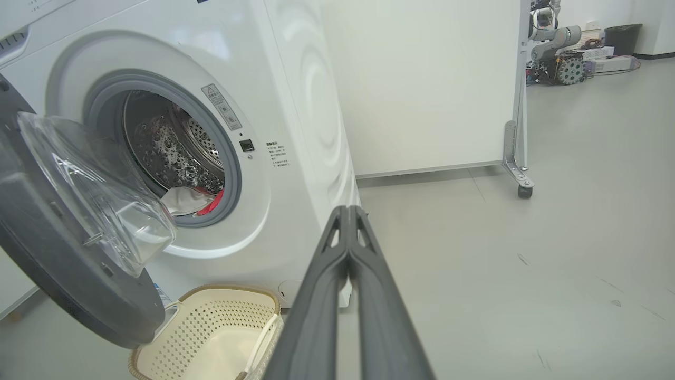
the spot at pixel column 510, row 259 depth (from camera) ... 27 inches
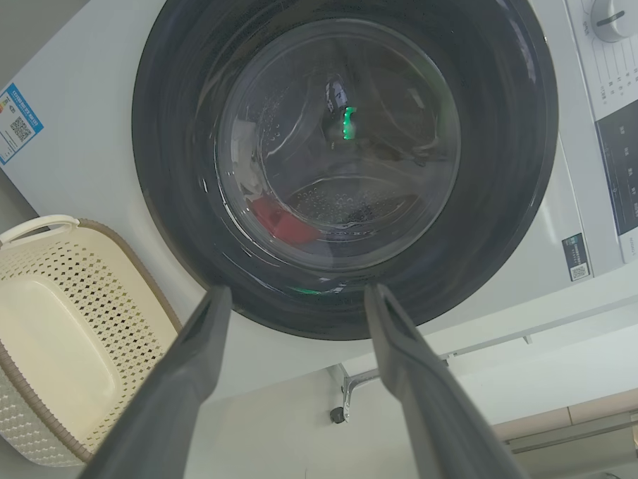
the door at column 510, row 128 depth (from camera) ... 15 inches
